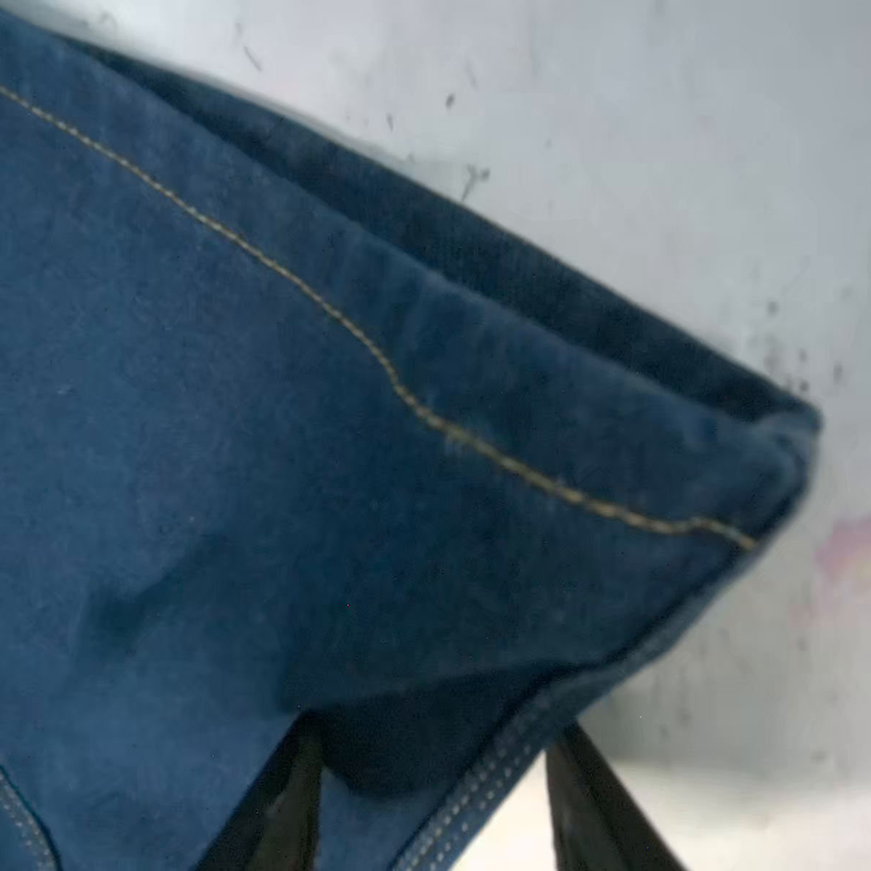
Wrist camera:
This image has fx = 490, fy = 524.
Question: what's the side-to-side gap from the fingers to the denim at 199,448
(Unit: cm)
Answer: 4.3 cm to the left, more or less.

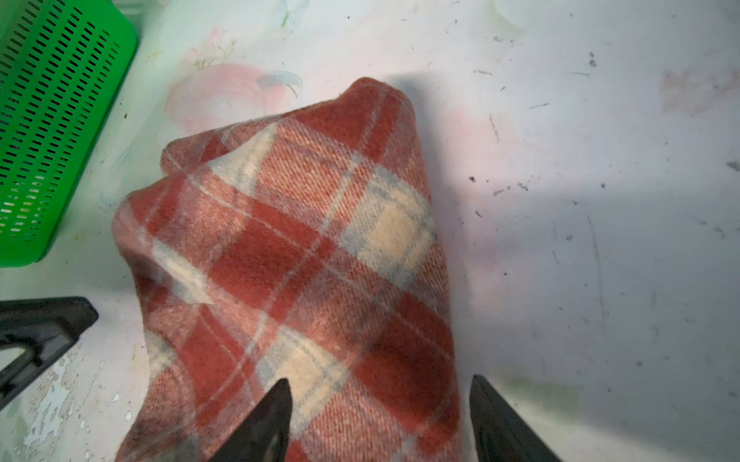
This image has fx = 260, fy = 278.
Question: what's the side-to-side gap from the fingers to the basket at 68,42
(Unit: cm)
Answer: 31.3 cm to the left, more or less.

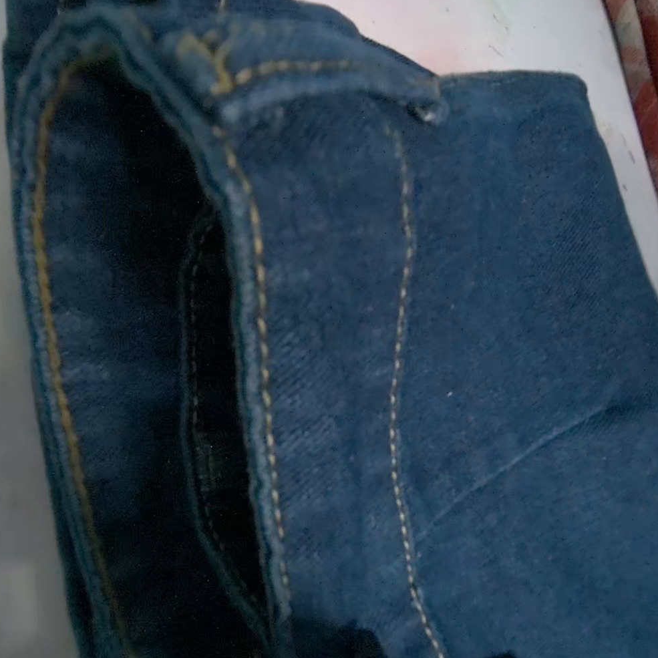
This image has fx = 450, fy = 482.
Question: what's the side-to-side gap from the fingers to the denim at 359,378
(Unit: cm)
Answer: 1.2 cm to the right, more or less.

